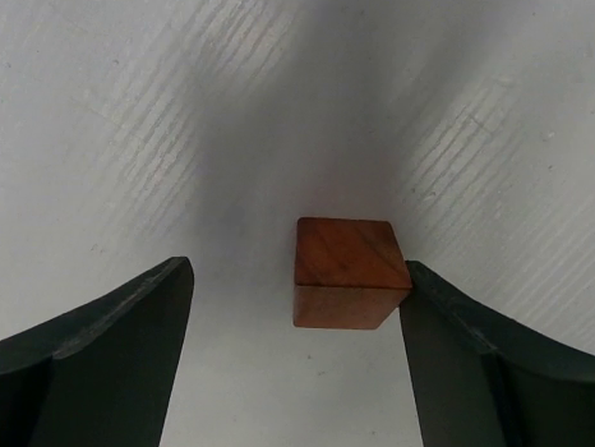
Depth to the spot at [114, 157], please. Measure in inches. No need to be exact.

6 in

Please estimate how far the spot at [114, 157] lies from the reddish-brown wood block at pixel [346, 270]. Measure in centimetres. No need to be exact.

8 cm

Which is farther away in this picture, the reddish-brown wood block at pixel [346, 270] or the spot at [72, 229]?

The spot at [72, 229]

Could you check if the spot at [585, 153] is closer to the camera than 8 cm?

Nope

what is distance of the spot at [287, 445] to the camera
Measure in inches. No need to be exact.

8 in

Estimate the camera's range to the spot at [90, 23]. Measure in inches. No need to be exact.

5 in

